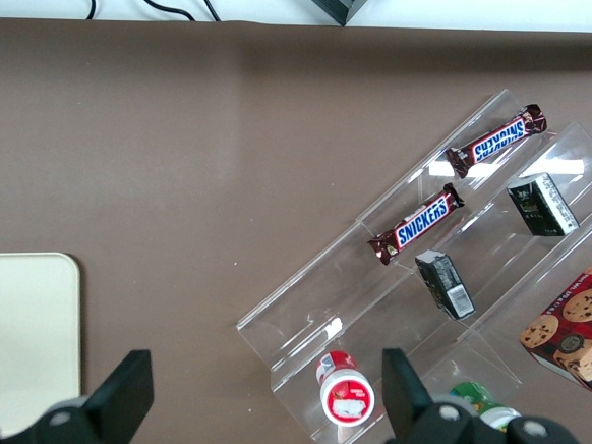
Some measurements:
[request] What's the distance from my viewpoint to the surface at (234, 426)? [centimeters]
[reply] ~59.3 centimeters
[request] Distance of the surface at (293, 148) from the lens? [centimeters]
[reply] ~59.2 centimeters
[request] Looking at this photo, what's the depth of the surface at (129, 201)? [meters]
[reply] ~0.583 meters
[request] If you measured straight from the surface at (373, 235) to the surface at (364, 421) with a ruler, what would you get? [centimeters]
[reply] ~24.8 centimeters
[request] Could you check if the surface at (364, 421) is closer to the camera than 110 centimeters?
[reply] Yep
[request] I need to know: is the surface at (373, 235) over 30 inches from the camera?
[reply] Nope
